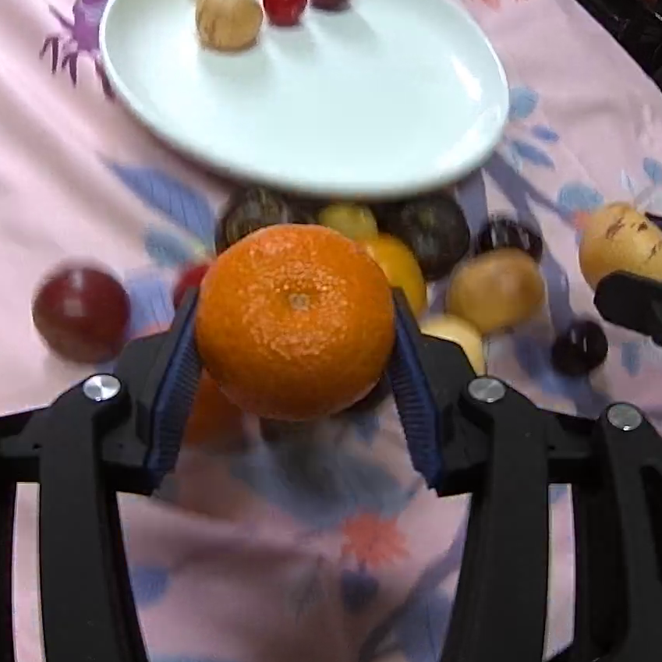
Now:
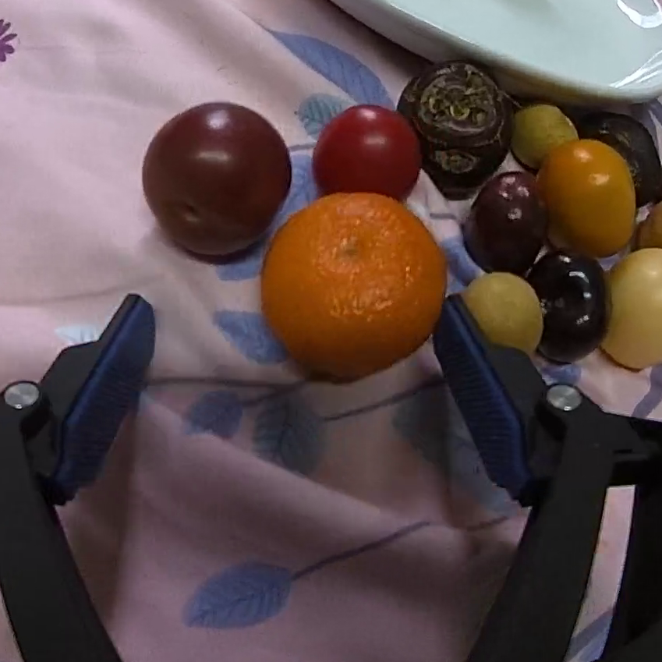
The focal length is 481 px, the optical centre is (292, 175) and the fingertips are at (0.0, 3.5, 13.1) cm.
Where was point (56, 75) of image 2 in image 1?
out of view
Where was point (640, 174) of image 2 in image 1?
[438, 251]
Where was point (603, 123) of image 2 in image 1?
[407, 208]
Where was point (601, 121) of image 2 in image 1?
[406, 206]
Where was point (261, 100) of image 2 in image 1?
[116, 236]
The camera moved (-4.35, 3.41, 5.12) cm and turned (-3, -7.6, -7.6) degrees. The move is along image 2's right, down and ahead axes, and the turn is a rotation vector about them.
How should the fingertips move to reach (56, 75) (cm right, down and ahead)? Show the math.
Same point in image 1: out of view, so can't triangulate
Depth by eye ≈ 16.3 cm
Right of the camera ≈ -8.9 cm
Down from the camera ≈ -3.8 cm
Offset = (right, down, depth) - fingertips = (-8.9, -3.8, 16.3) - (0.0, 3.5, 13.1) = (-8.9, -7.3, 3.2) cm
Is that point where the fingertips would close? no
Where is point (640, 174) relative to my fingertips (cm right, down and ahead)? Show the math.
Same point in image 1: (438, 251)
Lens distortion: too large to triangulate
Depth by eye ≈ 14.9 cm
Right of the camera ≈ 13.4 cm
Down from the camera ≈ 0.0 cm
Offset = (right, down, depth) - fingertips = (13.4, 0.0, 14.9) - (0.0, 3.5, 13.1) = (13.4, -3.5, 1.8) cm
Is that point where the fingertips would close? no
